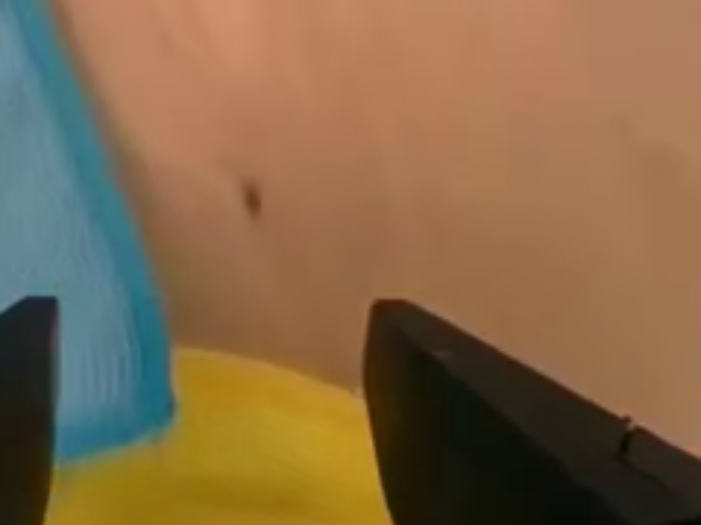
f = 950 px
Tell me if the spot at pixel (620, 520) is farther away than the spot at pixel (256, 101). No
The spot at pixel (256, 101) from the spot at pixel (620, 520), distance? It's about 8.3 cm.
Estimate the distance from the camera to the spot at pixel (406, 285). Maybe 13.7 cm.
Quick one: depth of the spot at pixel (670, 33)? 13.6 cm or so.
How far into the scene is the spot at pixel (591, 180), counting from the camera? Roughly 13.7 cm from the viewpoint.
Report the point-to-point distance between the spot at pixel (670, 33) and the spot at pixel (230, 177). 6.1 cm
Find the distance between the spot at pixel (406, 285) and the spot at pixel (591, 180). About 2.8 cm.
How far is the spot at pixel (230, 177) from me, looking through this camera? That's 13.4 cm.
